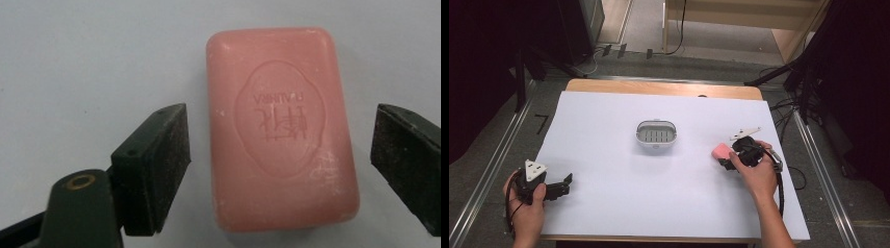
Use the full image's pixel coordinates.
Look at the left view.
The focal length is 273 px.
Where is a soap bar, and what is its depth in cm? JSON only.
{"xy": [279, 126], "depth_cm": 9.5}
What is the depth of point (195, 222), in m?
0.114
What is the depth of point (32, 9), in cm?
13.7
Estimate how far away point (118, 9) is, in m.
0.138
